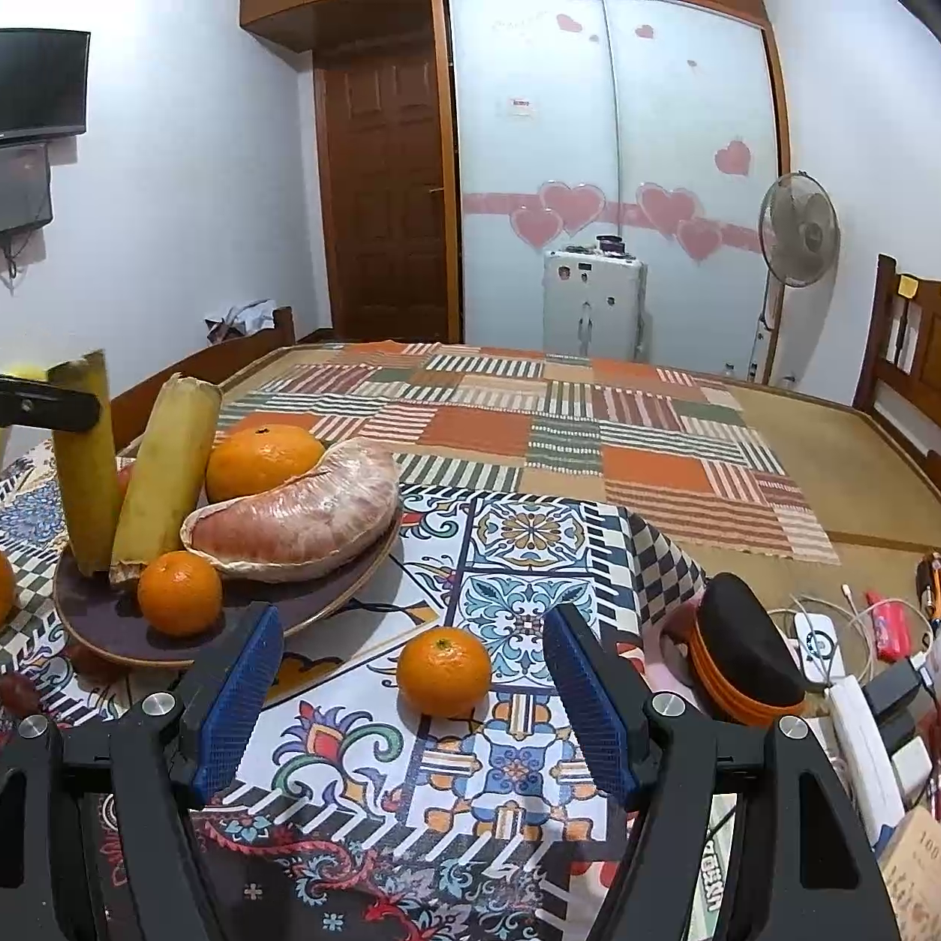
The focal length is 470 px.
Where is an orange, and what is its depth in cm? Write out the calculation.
Pixel: (446, 662)
Endpoints: (396, 672), (491, 672)
Size in the image = 491 − 396 = 95 px
Physical size ≈ 3.3 cm
Distance = focal length × physical size ÷ size in the image = 470 × 3.3 ÷ 95 = 16.3 cm
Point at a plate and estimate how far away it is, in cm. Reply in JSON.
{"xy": [104, 617], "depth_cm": 18.1}
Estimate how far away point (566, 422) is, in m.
0.819
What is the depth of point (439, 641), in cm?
15.6
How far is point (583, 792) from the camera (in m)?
0.125
